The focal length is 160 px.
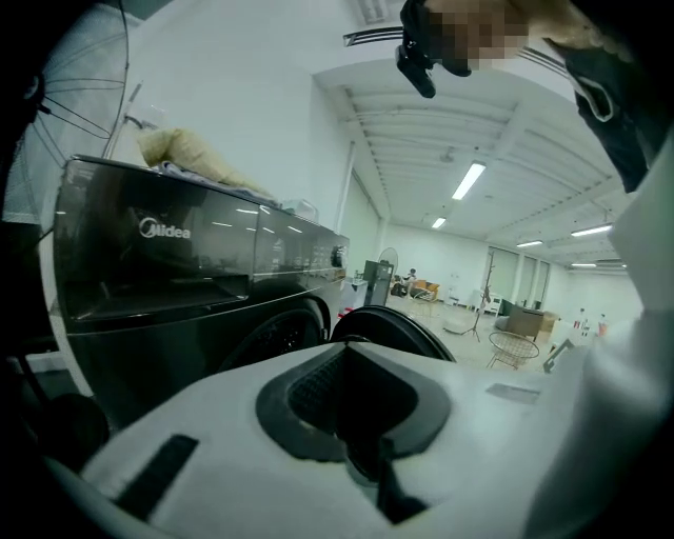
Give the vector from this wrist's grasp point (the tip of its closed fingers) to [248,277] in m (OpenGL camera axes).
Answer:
(-0.124, 0.040, -0.071)

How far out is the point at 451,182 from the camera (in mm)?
2473

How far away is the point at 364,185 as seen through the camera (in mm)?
3070

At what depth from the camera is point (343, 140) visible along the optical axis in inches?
67.76

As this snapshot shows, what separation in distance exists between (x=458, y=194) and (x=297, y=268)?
314.2 cm

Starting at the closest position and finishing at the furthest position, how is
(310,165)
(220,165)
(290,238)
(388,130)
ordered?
(220,165), (290,238), (310,165), (388,130)

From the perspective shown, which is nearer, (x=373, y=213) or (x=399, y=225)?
(x=373, y=213)

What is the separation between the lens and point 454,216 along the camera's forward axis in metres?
3.878

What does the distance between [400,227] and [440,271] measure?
200.8 centimetres

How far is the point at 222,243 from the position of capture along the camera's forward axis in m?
0.145

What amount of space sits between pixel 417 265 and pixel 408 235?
1.104 meters

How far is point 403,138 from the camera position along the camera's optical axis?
1.806 metres

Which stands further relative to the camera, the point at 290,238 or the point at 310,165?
the point at 310,165

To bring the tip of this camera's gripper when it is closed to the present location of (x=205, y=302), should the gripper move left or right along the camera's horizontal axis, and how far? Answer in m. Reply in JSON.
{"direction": "left", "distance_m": 0.150}

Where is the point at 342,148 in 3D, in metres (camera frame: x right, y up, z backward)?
(0.019, 1.508, -1.755)

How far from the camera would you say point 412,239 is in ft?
16.909

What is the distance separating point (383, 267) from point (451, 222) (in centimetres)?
356.0

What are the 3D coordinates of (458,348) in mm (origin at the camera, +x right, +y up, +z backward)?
(1860, -1306, -2021)

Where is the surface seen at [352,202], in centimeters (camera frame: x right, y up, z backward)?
(20.1, 117.7, -277.9)

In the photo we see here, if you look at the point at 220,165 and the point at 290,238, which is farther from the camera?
the point at 290,238

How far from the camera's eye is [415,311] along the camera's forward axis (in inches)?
142.78

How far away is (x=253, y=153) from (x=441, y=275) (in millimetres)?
5634

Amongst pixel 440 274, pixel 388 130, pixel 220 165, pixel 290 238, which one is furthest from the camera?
pixel 440 274

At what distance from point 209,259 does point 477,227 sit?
597.7 centimetres

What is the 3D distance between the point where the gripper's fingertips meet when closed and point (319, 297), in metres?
0.265

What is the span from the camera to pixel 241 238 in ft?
0.543

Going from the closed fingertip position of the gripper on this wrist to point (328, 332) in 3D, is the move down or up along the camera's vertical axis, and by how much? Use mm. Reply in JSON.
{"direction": "down", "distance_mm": 160}
